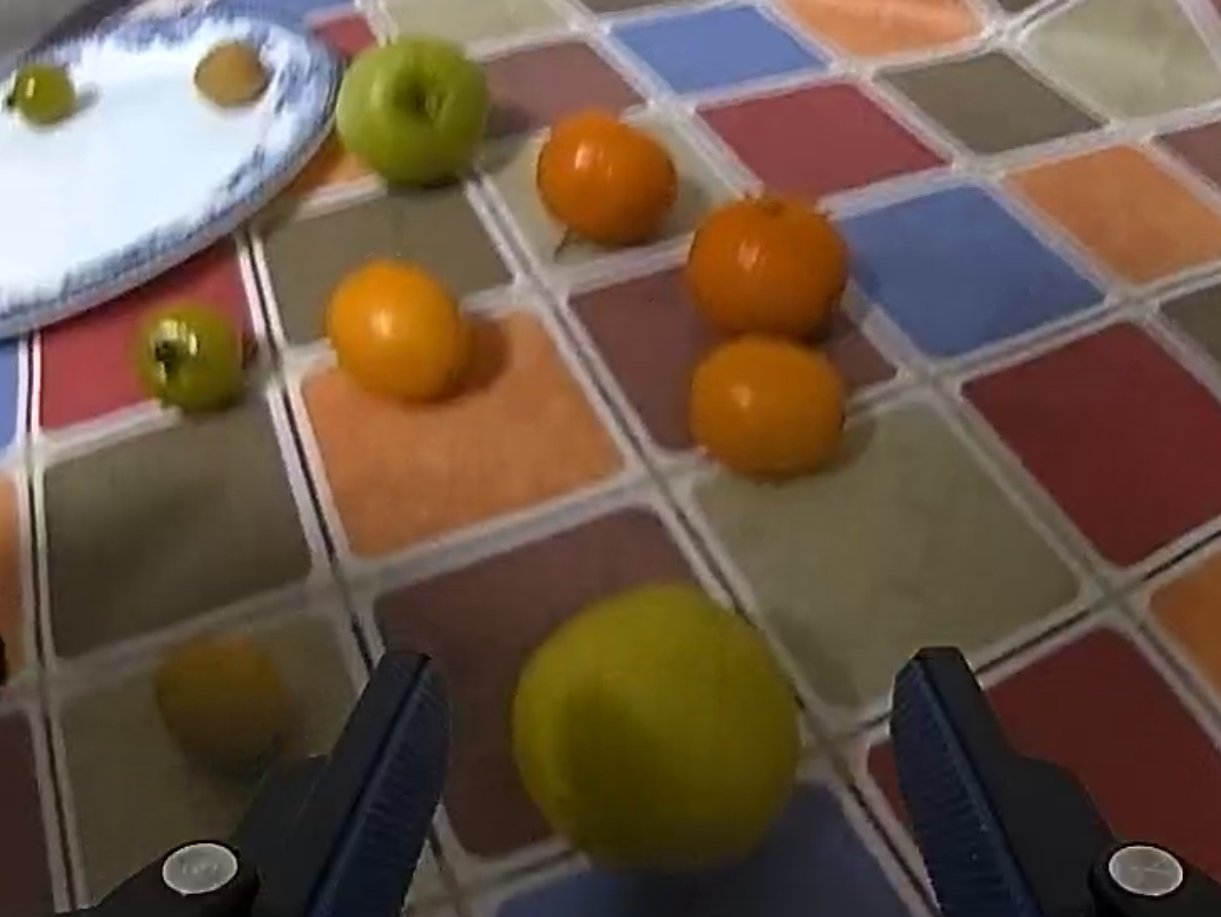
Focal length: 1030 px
Q1. Before I do anything, I need to know how wide the big yellow-green fruit located at (651, 723) is.
Options: 47 mm | 27 mm
A1. 47 mm

Q2. Please give distance of the green apple located at (408, 97) from the green fruit located at (186, 353).
Options: 163 mm | 108 mm
A2. 108 mm

Q3. distance from camera to the big yellow-green fruit located at (651, 723)?
Options: 154 mm | 88 mm | 28 mm | 50 mm
A3. 154 mm

Q4. Given the green apple located at (408, 97) and the green fruit located at (186, 353), return the one closer to the camera.
Options: the green fruit | the green apple
A4. the green fruit

